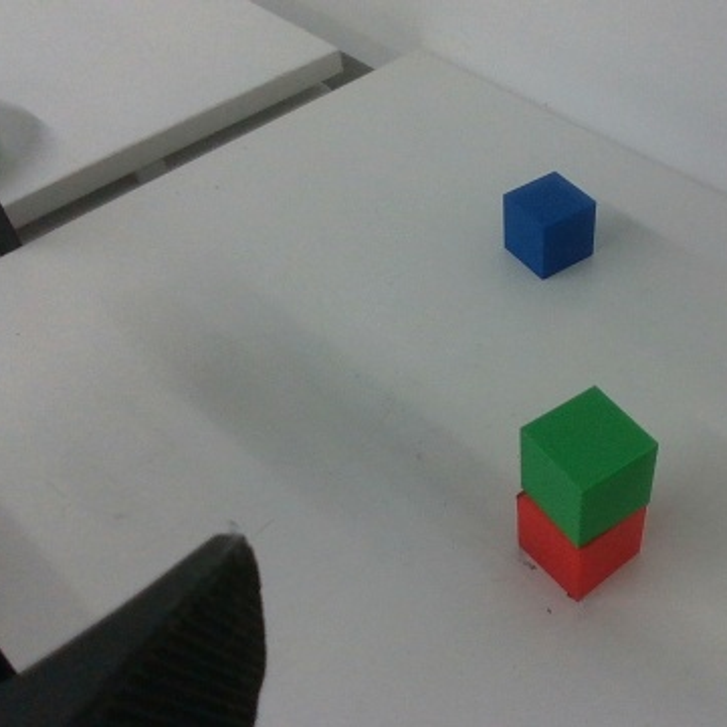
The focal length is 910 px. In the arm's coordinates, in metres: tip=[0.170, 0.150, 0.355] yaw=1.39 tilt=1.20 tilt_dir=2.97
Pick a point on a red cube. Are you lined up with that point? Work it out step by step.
Red cube: at (578, 568)
Spot straight below the gripper: below the image
Offset right in the image ≈ 0.037 m
Offset up in the image ≈ 0.223 m
Image right, in the arm's axes = (cos(yaw), sin(yaw)) = (cos(1.39), sin(1.39)) = (0.180, 0.984)
Image up, in the arm's axes = (-sin(yaw), cos(yaw)) = (-0.984, 0.180)
Move = offset right × image right + offset up × image up = 0.037 × (0.180, 0.984) + 0.223 × (-0.984, 0.180) = (-0.213, 0.077) m
New position = tip + move = (0.170, 0.150) + (-0.213, 0.077) = (-0.043, 0.227) m
Distance to move = √((-0.213)² + 0.077²) = 0.226 m
Lined up (within 0.02 m)? 0.226 ≥ 0.02, so no
